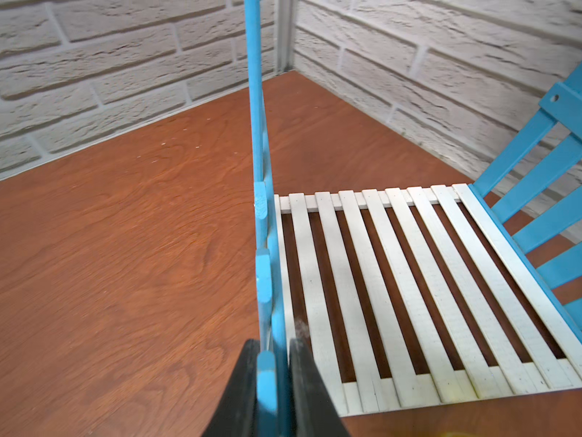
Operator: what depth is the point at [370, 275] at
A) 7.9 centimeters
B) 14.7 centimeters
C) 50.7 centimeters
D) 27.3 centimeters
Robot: D)
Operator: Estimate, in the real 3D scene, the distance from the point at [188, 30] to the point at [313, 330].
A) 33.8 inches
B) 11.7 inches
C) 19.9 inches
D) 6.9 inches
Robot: C)
